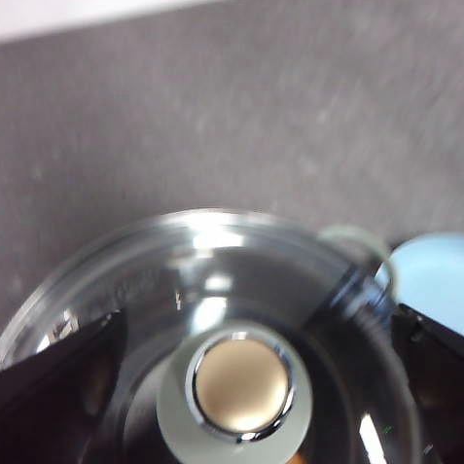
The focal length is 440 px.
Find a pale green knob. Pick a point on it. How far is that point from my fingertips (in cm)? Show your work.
Where the fingertips would meet: at (264, 337), depth ≈ 12.3 cm
Pale green knob: at (239, 391), depth ≈ 18.5 cm
Ahead = object depth - fingertip depth = 18.5 - 12.3 = 6.2 cm
Right of the fingertips ≈ -1.0 cm
Down from the fingertips ≈ 3.7 cm
Distance = √(ahead² + right² + down²) = √(6.2² + (-1.0)² + 3.7²) = 7.3 cm
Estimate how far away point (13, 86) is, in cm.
51.9
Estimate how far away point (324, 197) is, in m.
0.494
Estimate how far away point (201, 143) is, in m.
0.510
